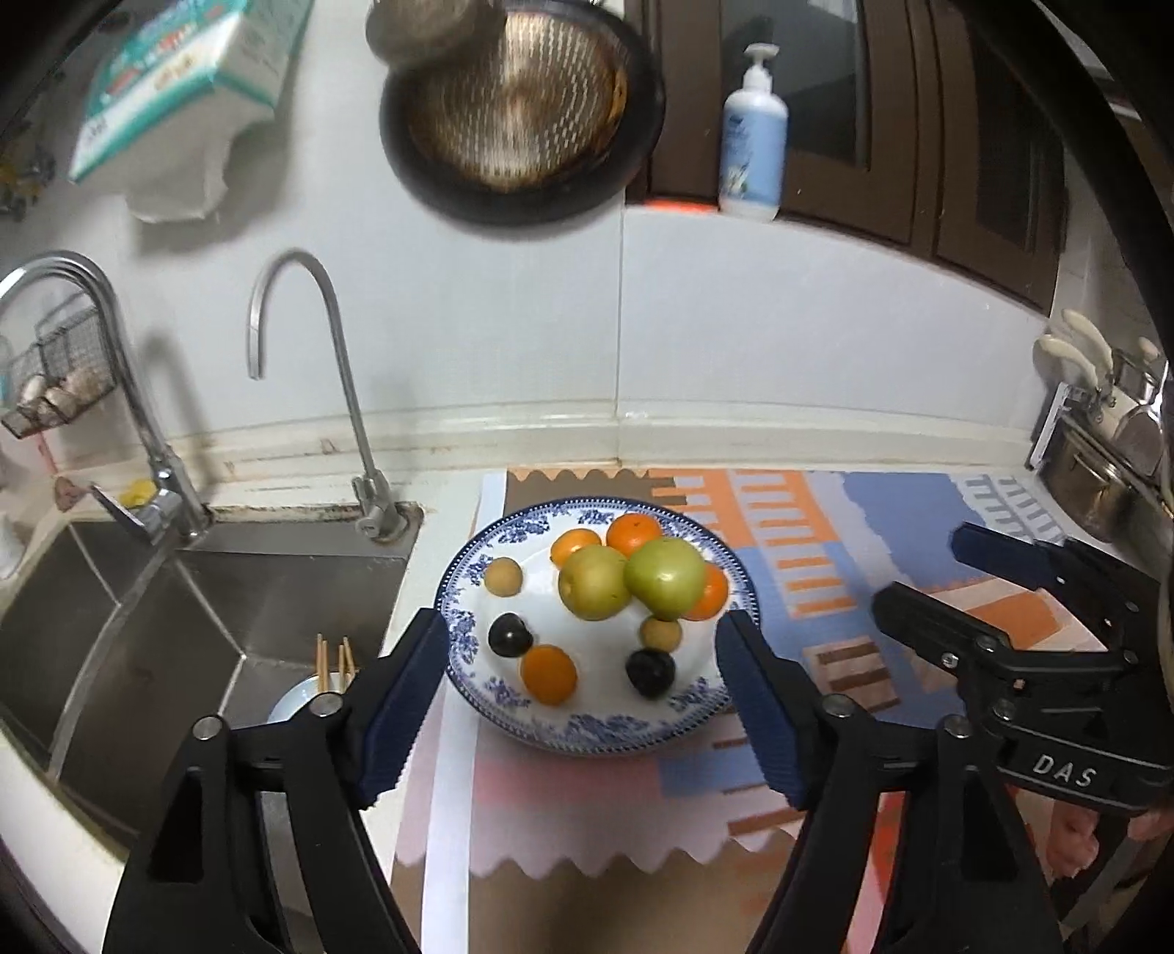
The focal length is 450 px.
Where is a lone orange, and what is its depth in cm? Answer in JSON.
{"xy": [549, 674], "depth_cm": 23.2}
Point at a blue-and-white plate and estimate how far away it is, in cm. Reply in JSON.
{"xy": [469, 587], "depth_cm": 30.3}
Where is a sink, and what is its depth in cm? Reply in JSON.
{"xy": [219, 609], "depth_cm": 40.4}
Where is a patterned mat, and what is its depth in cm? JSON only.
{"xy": [807, 529], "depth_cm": 36.5}
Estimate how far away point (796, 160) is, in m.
0.331
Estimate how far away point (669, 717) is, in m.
0.224
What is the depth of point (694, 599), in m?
0.246
